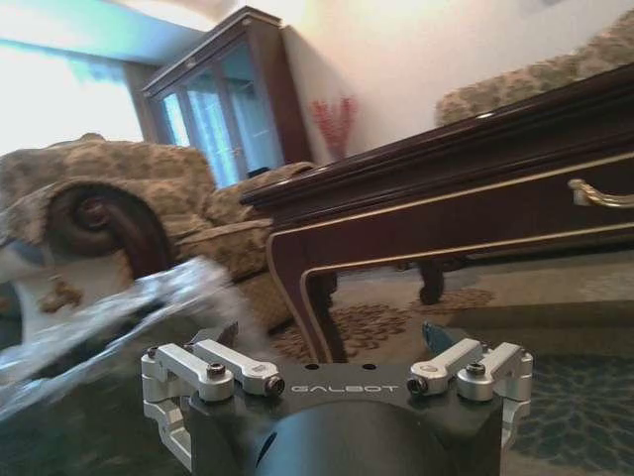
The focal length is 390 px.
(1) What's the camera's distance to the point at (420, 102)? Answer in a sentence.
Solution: The point at (420, 102) lies at roughly 2.73 m from the camera.
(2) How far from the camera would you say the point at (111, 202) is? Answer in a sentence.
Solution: In this image, the depth of the point at (111, 202) is roughly 1.04 m.
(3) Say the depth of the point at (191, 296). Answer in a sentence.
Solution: Looking through the camera, the point at (191, 296) is about 0.30 m away.
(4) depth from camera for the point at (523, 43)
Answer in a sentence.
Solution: The z-distance from the camera to the point at (523, 43) is 2.32 m.
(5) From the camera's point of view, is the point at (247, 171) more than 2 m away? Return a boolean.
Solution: true
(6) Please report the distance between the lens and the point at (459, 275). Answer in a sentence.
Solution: In camera coordinates, the point at (459, 275) has a depth of 1.78 m.
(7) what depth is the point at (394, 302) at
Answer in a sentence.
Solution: Looking through the camera, the point at (394, 302) is about 1.59 m away.
